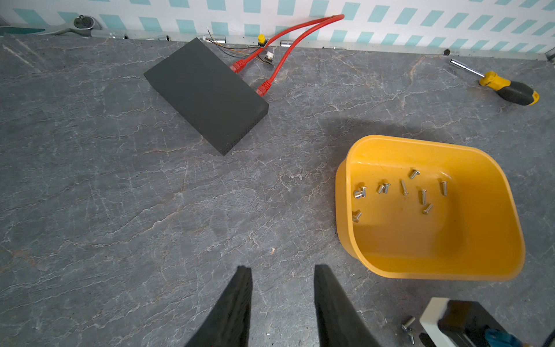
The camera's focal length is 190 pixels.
1. Roughly how long would you say the black box near <204, 92> is in cm?
16.1 centimetres
2. is the black box near <204, 92> over 24 centimetres wide
no
3. How far does the black box near <204, 92> lie from the point of view of this shot in cm?
28.4 centimetres
